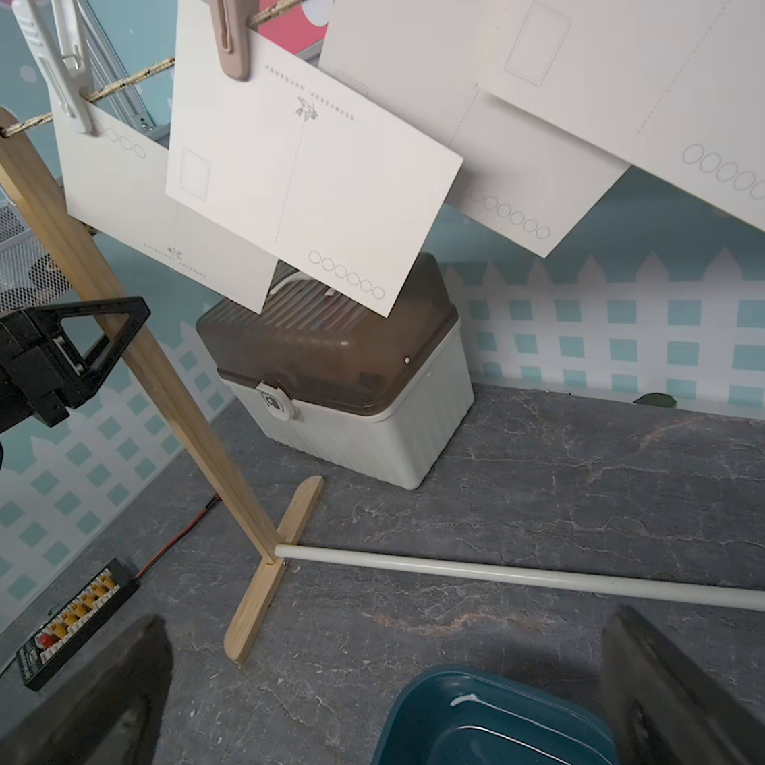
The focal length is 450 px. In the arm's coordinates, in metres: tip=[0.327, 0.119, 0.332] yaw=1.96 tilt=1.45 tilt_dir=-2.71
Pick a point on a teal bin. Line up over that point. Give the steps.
Teal bin: pixel (482, 743)
Going straight down, the gripper lands: below the picture
Offset right in the picture ≈ -0.028 m
Offset up in the picture ≈ 0.099 m
Picture right, in the arm's axes = (cos(yaw), sin(yaw)) = (cos(1.96), sin(1.96)) = (-0.379, 0.925)
Picture up, in the arm's axes = (-sin(yaw), cos(yaw)) = (-0.925, -0.379)
Move = offset right × picture right + offset up × picture up = -0.028 × (-0.379, 0.925) + 0.099 × (-0.925, -0.379) = (-0.081, -0.063) m
Goal = tip + move = (0.327, 0.119) + (-0.081, -0.063) = (0.246, 0.056) m
Length of the move = √((-0.081)² + (-0.063)²) = 0.103 m
Already lined up (within 0.02 m)? 0.103 ≥ 0.02, so no
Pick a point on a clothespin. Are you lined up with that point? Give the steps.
Clothespin: pixel (59, 57)
Going straight down, the gripper lands: below the picture
Offset right in the picture ≈ -0.123 m
Offset up in the picture ≈ 0.229 m
Picture right, in the arm's axes = (cos(yaw), sin(yaw)) = (cos(1.96), sin(1.96)) = (-0.379, 0.925)
Picture up, in the arm's axes = (-sin(yaw), cos(yaw)) = (-0.925, -0.379)
Move = offset right × picture right + offset up × picture up = -0.123 × (-0.379, 0.925) + 0.229 × (-0.925, -0.379) = (-0.165, -0.201) m
Goal = tip + move = (0.327, 0.119) + (-0.165, -0.201) = (0.162, -0.082) m
Length of the move = √((-0.165)² + (-0.201)²) = 0.260 m
Lined up (within 0.02 m)? 0.260 ≥ 0.02, so no
